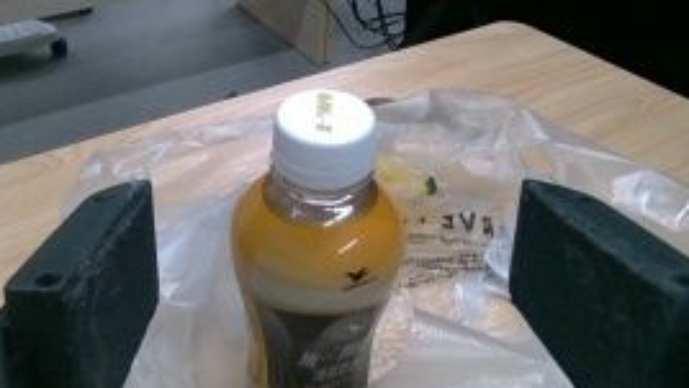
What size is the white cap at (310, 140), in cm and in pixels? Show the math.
Physical span ≈ 2.8 cm
Edge pixels: (273, 140), (374, 140)
Span in pixels = 374 − 273 = 101 px
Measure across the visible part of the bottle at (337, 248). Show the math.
Physical span ≈ 5.3 cm
Edge pixels: (235, 261), (401, 241)
Span in pixels = √((401 − 235)² + (261 − 241)²) = 167 px
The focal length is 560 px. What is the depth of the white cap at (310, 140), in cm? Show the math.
Distance from the camera = focal length × physical span ÷ span in pixels = 560 × 2.8 ÷ 101 = 15.5 cm
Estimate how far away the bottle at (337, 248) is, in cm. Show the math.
Distance from the camera = focal length × physical span ÷ span in pixels = 560 × 5.3 ÷ 167 = 17.8 cm
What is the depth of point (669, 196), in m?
0.276
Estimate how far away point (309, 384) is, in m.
0.206
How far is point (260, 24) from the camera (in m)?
2.026
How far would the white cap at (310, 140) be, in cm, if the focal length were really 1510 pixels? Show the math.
Distance from the camera = focal length × physical span ÷ span in pixels = 1510 × 2.8 ÷ 101 = 41.9 cm
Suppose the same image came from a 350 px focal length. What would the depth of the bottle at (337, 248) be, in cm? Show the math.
Distance from the camera = focal length × physical span ÷ span in pixels = 350 × 5.3 ÷ 167 = 11.1 cm
